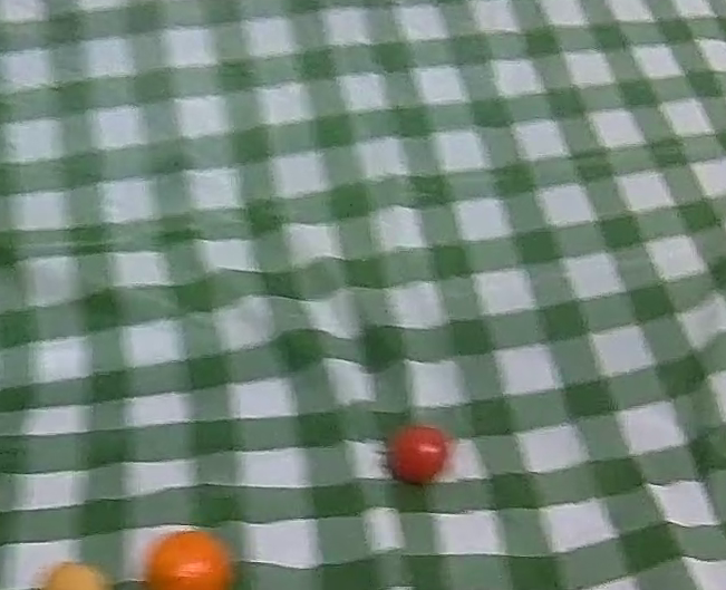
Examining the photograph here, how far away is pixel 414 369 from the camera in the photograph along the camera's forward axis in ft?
1.644

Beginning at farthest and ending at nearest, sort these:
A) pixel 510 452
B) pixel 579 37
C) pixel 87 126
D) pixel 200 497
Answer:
pixel 579 37
pixel 87 126
pixel 510 452
pixel 200 497

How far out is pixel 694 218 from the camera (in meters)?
0.546

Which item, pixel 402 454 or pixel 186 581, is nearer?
pixel 186 581

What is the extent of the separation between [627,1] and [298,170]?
31.8cm

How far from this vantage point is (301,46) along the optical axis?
2.011ft

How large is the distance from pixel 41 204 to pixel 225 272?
14.1cm

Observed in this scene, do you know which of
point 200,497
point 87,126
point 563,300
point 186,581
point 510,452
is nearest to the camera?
point 186,581

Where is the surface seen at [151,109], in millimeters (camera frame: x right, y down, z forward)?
(-149, -138, 587)

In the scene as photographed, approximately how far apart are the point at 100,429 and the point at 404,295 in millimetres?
207

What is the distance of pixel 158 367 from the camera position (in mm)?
507

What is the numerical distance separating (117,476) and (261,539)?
0.093 metres

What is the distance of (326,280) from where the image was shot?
54.6cm

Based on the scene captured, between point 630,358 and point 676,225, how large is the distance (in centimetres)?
11.4

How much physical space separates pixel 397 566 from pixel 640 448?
6.29 inches

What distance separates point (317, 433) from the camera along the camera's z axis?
46.6 cm

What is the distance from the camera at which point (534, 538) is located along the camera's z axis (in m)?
0.401

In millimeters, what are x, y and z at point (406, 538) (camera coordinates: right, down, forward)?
(24, 117, 397)

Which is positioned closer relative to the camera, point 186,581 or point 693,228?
point 186,581

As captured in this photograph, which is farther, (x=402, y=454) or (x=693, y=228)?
(x=693, y=228)

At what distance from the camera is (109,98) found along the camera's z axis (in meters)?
0.583

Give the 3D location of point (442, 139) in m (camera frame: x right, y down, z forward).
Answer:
(0.059, -0.111, 0.594)

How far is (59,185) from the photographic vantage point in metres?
0.560
